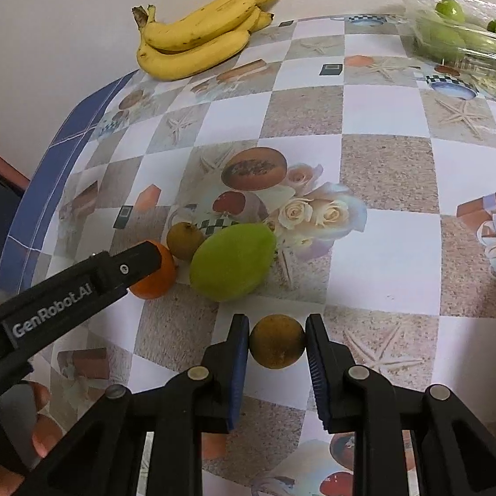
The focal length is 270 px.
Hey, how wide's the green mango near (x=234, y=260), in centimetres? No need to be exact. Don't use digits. Five centimetres.
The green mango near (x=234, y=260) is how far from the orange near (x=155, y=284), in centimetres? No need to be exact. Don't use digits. Six centimetres.
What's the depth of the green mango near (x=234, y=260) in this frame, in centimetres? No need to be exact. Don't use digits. Fourteen centimetres.
